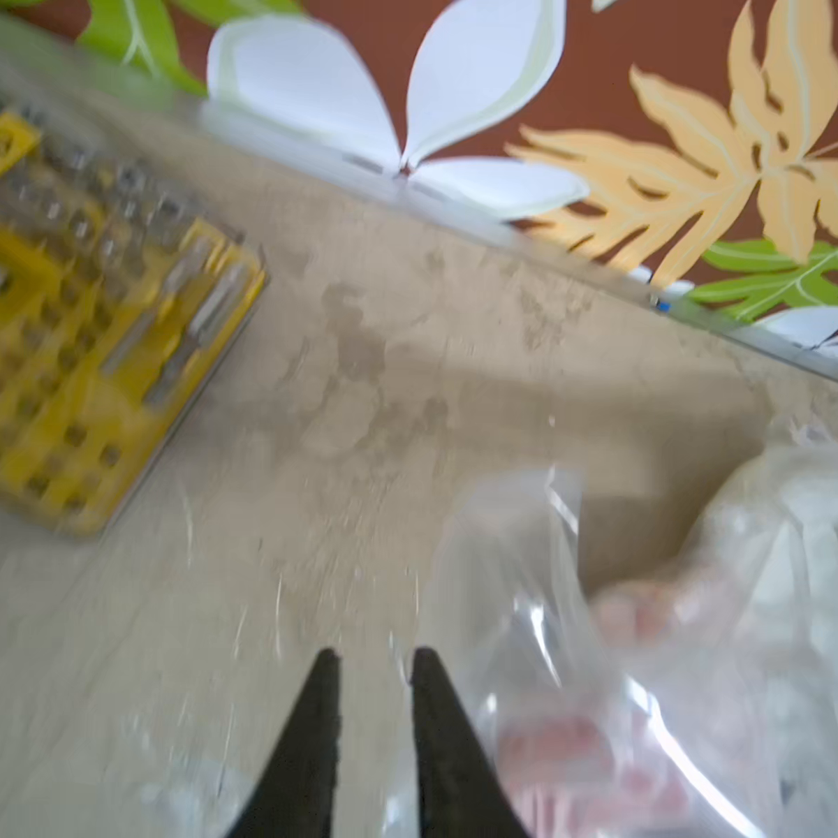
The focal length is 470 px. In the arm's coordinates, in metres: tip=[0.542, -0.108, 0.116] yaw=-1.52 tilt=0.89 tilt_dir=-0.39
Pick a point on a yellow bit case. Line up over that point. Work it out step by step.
Yellow bit case: at (7, 347)
Spot straight below the gripper: (265, 629)
Offset right in the picture ~ -0.087 m
Offset up in the picture ~ 0.076 m
Picture right, in the arm's axes = (cos(yaw), sin(yaw)) = (cos(-1.52), sin(-1.52)) = (0.051, -0.999)
Picture up, in the arm's axes = (-sin(yaw), cos(yaw)) = (0.999, 0.051)
Move = offset right * picture right + offset up * picture up = -0.087 * (0.051, -0.999) + 0.076 * (0.999, 0.051) = (0.071, 0.091) m
Goal = tip + move = (0.542, -0.108) + (0.071, 0.091) = (0.613, -0.017) m
Distance to move = sqrt(0.071**2 + 0.091**2) = 0.115 m
Lined up before the move (within 0.02 m)? 0.115 >= 0.02, so no
